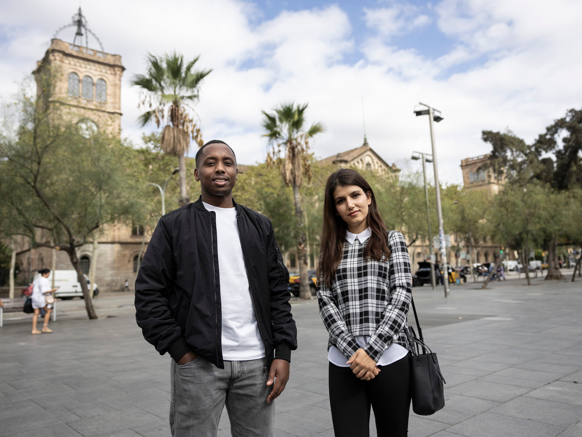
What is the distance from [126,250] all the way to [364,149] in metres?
32.7

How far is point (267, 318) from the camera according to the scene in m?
2.15

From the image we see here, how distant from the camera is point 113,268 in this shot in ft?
147

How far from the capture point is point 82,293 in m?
34.7

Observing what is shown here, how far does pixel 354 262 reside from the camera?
91.2 inches

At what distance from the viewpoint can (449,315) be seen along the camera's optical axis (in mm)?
12763

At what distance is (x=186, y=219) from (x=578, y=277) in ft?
128

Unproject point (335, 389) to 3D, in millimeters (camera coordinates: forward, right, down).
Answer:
(2245, 214, 830)

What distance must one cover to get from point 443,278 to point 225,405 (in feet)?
58.9

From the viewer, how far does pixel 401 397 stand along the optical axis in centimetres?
217

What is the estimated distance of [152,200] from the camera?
34.7 m

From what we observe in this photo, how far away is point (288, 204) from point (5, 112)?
12.7 meters

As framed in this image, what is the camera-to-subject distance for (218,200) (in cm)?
227

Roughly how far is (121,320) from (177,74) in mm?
9192

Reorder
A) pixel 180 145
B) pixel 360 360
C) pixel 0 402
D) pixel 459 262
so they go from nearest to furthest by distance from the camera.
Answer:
pixel 360 360 → pixel 0 402 → pixel 180 145 → pixel 459 262

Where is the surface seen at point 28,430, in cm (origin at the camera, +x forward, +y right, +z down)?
(437, -245, 197)

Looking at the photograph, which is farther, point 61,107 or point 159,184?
point 159,184

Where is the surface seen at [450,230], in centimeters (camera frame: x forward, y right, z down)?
(4122, 1422, 109)

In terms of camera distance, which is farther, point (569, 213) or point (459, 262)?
point (459, 262)

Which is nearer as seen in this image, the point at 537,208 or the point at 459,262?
the point at 537,208

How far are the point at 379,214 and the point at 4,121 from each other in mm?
16318

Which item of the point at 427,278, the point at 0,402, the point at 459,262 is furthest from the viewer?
the point at 459,262

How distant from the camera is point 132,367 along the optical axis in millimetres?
7267
